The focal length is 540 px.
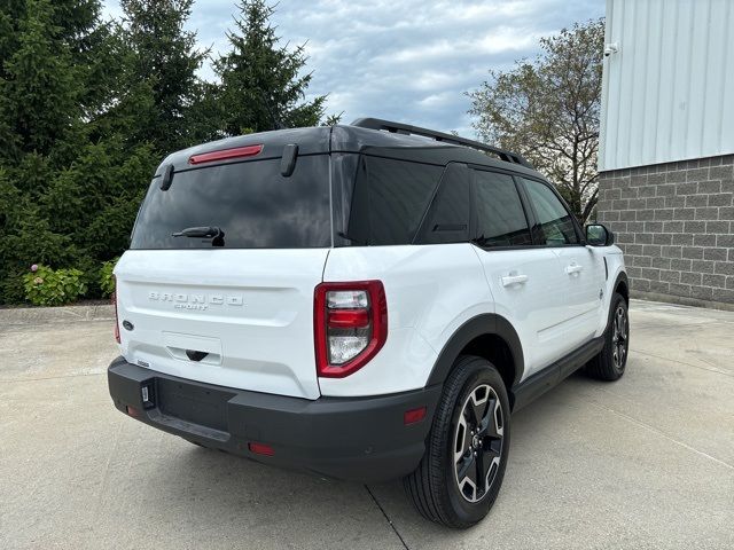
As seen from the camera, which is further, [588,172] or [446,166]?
[588,172]

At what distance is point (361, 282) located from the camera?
2.04 meters

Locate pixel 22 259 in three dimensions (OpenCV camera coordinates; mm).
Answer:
(-5733, -258, 8945)

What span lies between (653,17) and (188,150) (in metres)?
10.1

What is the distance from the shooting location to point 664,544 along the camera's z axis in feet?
7.88

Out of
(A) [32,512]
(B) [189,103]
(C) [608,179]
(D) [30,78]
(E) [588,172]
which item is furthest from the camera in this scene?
(E) [588,172]

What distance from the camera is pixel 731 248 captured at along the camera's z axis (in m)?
8.84

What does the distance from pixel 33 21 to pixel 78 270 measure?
162 inches

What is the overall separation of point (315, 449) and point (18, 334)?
275 inches

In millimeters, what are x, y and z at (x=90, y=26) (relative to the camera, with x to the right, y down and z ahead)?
(-5803, -5202, 11266)

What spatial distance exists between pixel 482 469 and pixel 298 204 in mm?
1555

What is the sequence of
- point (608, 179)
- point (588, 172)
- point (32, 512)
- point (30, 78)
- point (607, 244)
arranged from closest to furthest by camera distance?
point (32, 512), point (607, 244), point (30, 78), point (608, 179), point (588, 172)

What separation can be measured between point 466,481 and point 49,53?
411 inches

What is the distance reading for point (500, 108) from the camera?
23.0 meters

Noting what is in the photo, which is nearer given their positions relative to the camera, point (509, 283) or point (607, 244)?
point (509, 283)

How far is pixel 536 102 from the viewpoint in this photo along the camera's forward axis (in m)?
21.6

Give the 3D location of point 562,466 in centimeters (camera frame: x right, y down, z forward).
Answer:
(116, 114, 318)

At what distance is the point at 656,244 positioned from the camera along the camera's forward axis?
10.2 metres

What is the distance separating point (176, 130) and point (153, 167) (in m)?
4.81

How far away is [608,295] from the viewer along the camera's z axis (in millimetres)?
4488

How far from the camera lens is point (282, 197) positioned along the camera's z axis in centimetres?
233

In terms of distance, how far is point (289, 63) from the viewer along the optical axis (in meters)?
15.6
